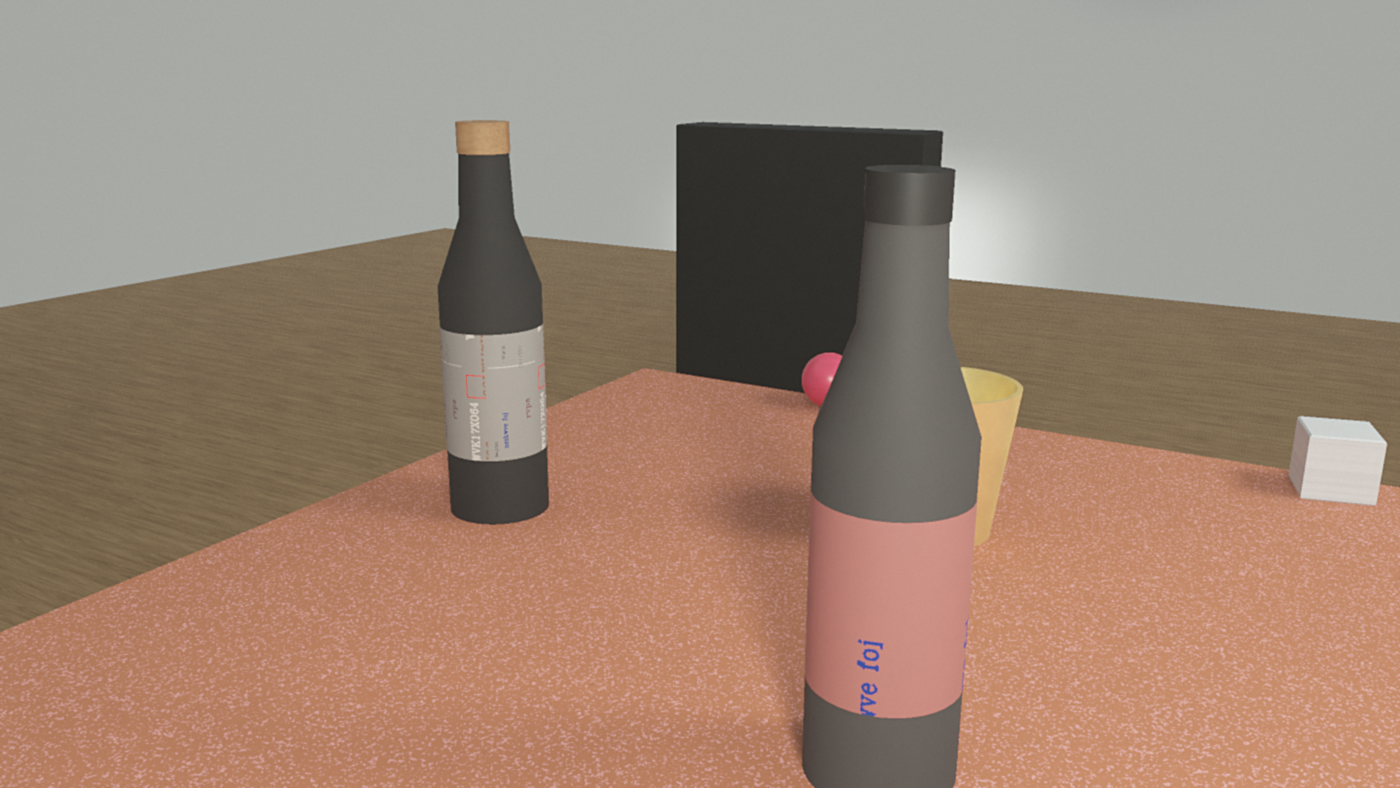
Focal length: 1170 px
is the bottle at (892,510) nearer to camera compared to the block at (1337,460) yep
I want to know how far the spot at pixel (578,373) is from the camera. 370.9 cm
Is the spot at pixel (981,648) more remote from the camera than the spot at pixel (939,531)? yep
